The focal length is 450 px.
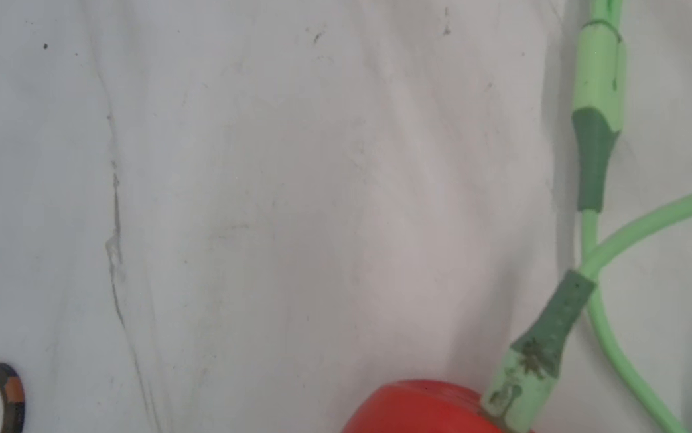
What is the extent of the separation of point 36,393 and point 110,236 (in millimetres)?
59

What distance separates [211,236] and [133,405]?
0.057 metres

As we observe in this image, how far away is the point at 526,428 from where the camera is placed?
0.076 meters

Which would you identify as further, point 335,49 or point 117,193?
point 117,193

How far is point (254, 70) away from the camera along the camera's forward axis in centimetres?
16.5

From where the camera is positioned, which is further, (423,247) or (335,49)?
(335,49)

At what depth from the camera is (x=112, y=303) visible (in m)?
0.172

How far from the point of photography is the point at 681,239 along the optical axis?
0.290 feet

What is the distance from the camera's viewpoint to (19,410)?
0.595 ft

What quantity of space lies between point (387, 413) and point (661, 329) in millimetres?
62

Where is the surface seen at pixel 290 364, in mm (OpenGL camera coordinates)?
(-15, -40, -131)

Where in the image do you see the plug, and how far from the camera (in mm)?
(531, 369), 76 mm

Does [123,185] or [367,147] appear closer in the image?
[367,147]

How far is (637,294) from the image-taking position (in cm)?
9.0

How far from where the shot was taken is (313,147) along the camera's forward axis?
0.476 feet

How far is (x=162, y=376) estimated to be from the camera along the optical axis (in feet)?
0.502

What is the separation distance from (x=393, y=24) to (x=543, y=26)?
0.046 m

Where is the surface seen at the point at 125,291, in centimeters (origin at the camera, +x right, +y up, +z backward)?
(-7.5, -2.6, -17.0)
